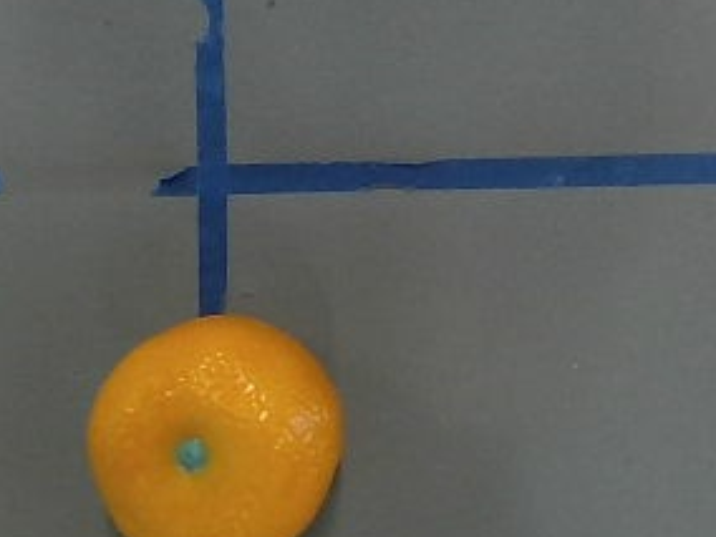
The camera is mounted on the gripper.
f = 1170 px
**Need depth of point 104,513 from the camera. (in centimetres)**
38.9 centimetres from the camera.

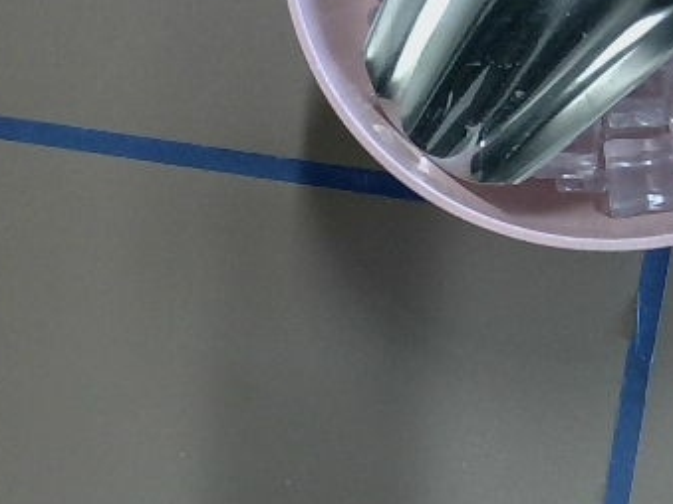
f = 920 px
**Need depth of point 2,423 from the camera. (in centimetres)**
40.3 centimetres from the camera.

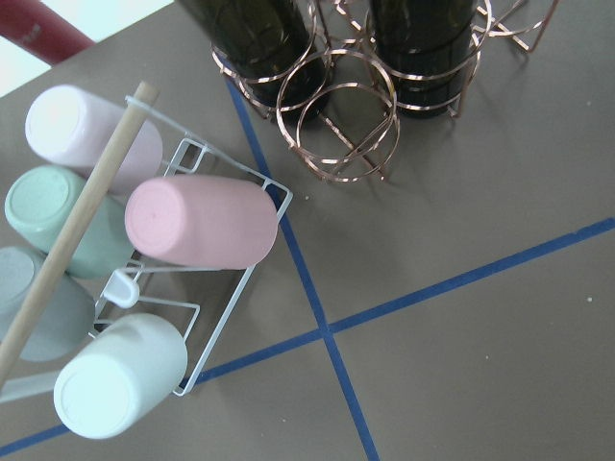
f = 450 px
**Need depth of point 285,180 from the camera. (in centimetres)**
44.3 centimetres from the camera.

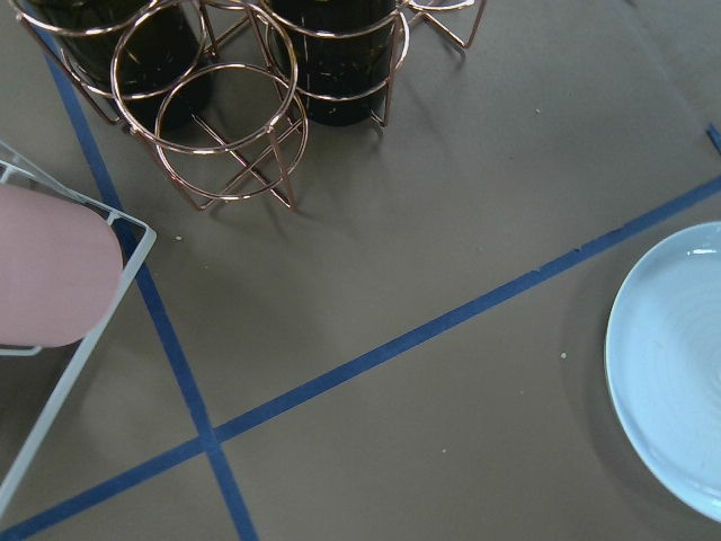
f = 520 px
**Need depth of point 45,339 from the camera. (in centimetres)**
25.5 centimetres from the camera.

